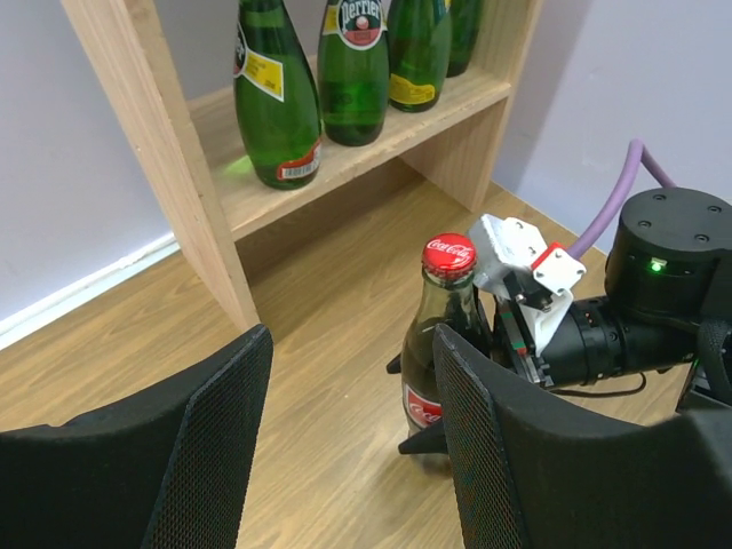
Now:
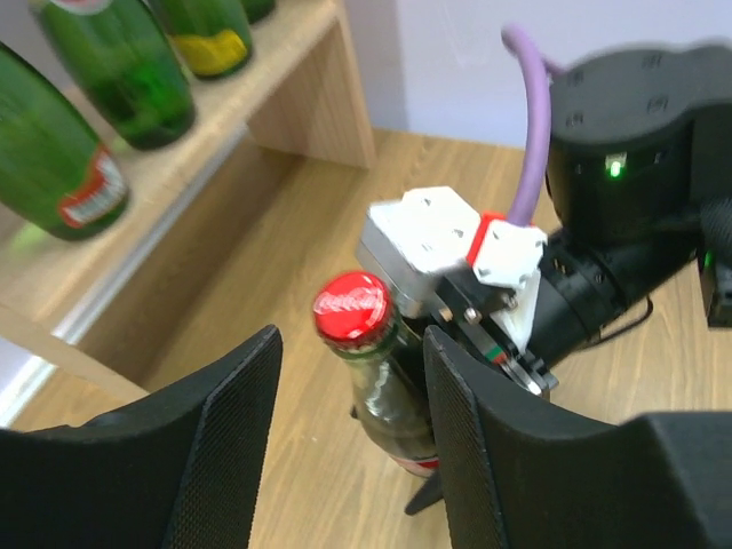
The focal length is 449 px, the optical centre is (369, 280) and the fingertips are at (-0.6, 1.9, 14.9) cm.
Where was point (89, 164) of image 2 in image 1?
[310, 145]
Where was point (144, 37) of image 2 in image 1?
[379, 70]
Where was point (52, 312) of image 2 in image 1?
[241, 229]
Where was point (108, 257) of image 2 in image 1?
[284, 207]
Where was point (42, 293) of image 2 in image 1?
[240, 214]
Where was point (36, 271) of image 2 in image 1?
[238, 196]
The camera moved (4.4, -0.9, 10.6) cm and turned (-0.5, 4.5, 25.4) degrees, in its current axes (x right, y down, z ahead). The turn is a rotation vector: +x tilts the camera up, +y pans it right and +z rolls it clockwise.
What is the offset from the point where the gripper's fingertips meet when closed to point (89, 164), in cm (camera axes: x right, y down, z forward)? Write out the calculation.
Same point in image 1: (310, 145)
Lens distortion: small
With the camera's turn undone = (310, 145) rotated by (0.5, -4.5, -25.4) degrees = (220, 185)
Disparity in x = 220 - 89 = 131 px
Pixels from centre = 220 - 369 = -149 px
Depth = (focal length * move right - pixels from centre * move ahead) / disparity = (449 * 4.4 - (-149) * 10.6) / 131 = (1975.6 - (-1579.4)) / 131 = 3555 / 131 = 27.1 cm
Right of the camera ~ -17.0 cm
Down from the camera ~ -7.1 cm
Offset = (right, down, depth) - fingertips = (-17.0, -7.1, 27.1) - (-0.6, 1.9, 14.9) = (-16.4, -9.0, 12.2) cm
Between the fingers? no
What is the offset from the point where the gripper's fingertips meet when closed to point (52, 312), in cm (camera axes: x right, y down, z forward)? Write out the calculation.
Same point in image 1: (241, 229)
Lens distortion: small
With the camera's turn undone = (241, 229) rotated by (0.5, -4.5, -25.4) degrees = (192, 293)
Disparity in x = 192 - 52 = 140 px
Pixels from centre = 192 - 369 = -177 px
Depth = (focal length * move right - pixels from centre * move ahead) / disparity = (449 * 4.4 - (-177) * 10.6) / 140 = (1975.6 - (-1876.2)) / 140 = 3851.8 / 140 = 27.5 cm
Right of the camera ~ -19.7 cm
Down from the camera ~ 2.0 cm
Offset = (right, down, depth) - fingertips = (-19.7, 2.0, 27.5) - (-0.6, 1.9, 14.9) = (-19.1, 0.1, 12.6) cm
Between the fingers? no
